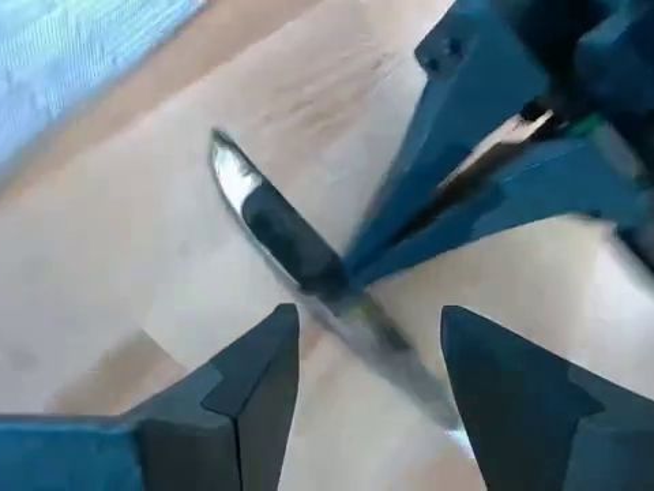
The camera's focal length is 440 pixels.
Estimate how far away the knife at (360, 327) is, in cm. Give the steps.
True span ≈ 12.9 cm
Edges: (210, 148), (444, 428)
Apparent span = √((444 − 210)² + (428 − 148)²) = 365 px
Depth = focal length × true span / apparent span = 440 × 12.9 / 365 = 15.6 cm
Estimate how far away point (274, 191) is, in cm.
14.7
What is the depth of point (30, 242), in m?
0.112
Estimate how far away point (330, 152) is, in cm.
16.1
